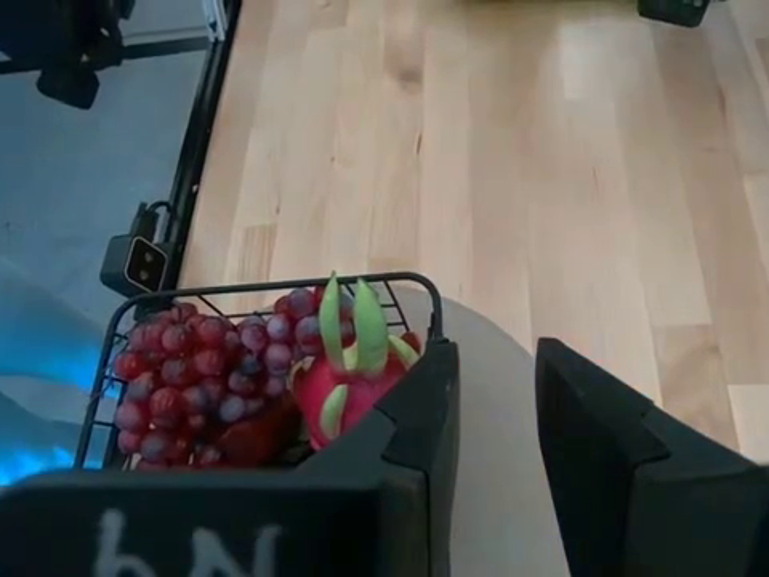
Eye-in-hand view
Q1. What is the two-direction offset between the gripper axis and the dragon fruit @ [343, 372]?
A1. left: 2.4in / down: 3.8in

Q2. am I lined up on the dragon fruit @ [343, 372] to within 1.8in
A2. no

